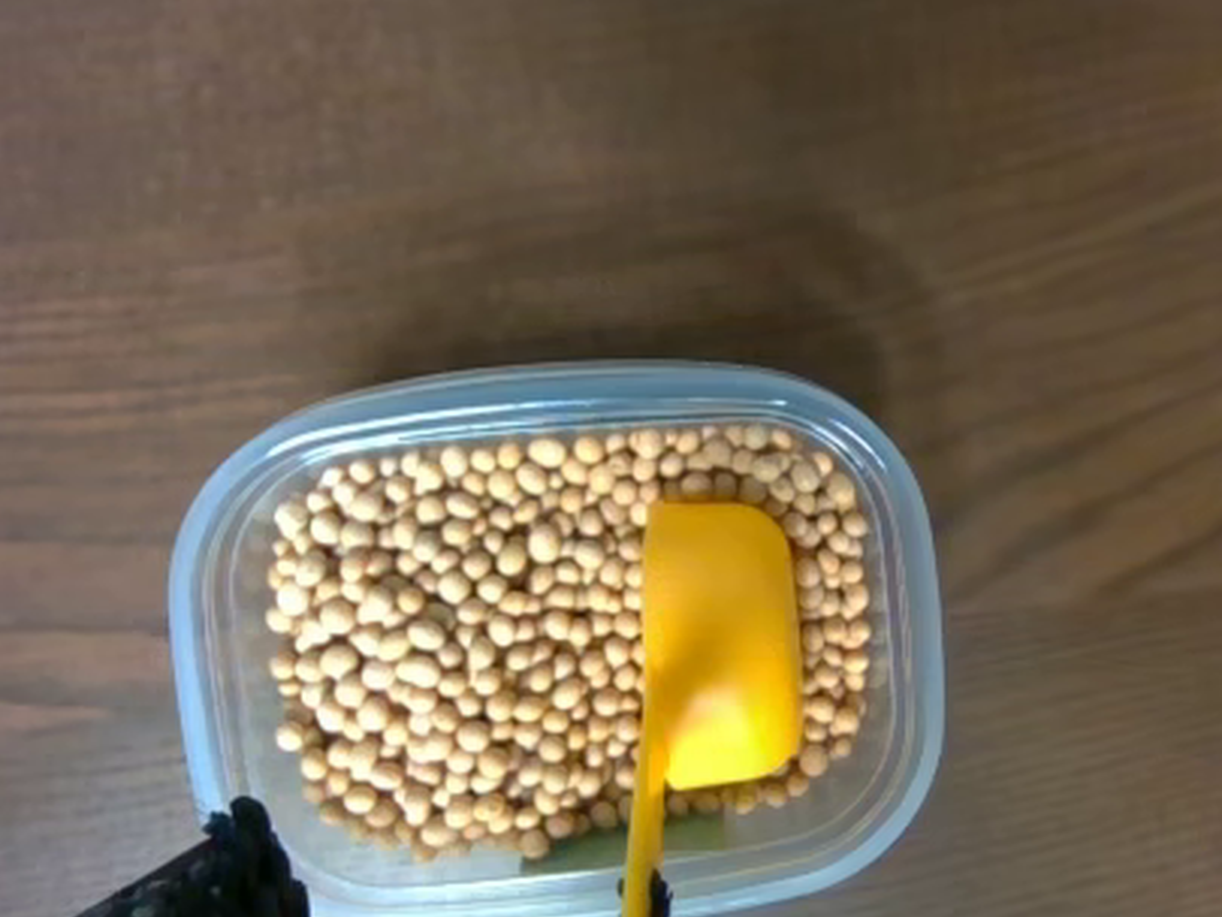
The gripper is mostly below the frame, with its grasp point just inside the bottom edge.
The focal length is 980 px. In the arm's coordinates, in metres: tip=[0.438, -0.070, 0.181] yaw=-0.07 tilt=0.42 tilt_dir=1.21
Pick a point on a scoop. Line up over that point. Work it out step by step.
Scoop: at (716, 586)
Spot straight below the gripper: (685, 670)
Error right in the image ≈ 0.007 m
Error up in the image ≈ 0.019 m
Image right, in the arm's axes = (cos(yaw), sin(yaw)) = (cos(-0.07), sin(-0.07)) = (0.998, -0.070)
Image up, in the arm's axes = (-sin(yaw), cos(yaw)) = (0.070, 0.998)
Move = error right · image right + error up · image up = 0.007 · (0.998, -0.070) + 0.019 · (0.070, 0.998) = (0.008, 0.018) m
Target = tip + move = (0.438, -0.070) + (0.008, 0.018) = (0.446, -0.052) m
Length of the move = √(0.008² + 0.018²) = 0.01970 m
Lined up already (within 0.02 m)? 0.01970 < 0.02, so yes
